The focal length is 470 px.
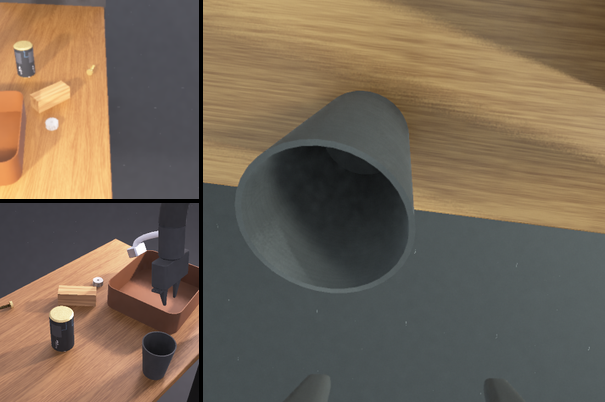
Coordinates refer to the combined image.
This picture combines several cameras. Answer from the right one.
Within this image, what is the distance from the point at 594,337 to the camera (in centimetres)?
124.0

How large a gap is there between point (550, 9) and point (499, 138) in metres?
0.08

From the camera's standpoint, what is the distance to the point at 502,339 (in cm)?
127.9

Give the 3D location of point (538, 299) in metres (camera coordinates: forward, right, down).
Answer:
(1.194, 0.346, 0.254)

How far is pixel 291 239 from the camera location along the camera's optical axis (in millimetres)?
256

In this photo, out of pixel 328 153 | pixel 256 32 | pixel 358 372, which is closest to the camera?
pixel 256 32

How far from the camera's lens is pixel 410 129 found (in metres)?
0.31

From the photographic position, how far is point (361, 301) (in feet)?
4.13

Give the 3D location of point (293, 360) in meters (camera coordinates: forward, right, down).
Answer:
(1.414, -0.338, 0.489)

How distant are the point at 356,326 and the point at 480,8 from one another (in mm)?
1157

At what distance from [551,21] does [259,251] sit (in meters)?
0.20

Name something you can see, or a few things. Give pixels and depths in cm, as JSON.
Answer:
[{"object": "cup", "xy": [333, 197], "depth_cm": 29.9}]

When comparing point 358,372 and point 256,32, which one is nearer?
point 256,32

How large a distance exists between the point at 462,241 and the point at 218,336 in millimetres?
812

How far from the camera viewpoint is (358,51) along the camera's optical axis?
28.7 centimetres

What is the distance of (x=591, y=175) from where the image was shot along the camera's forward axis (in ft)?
1.02

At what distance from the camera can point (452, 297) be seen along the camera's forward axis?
1219 millimetres
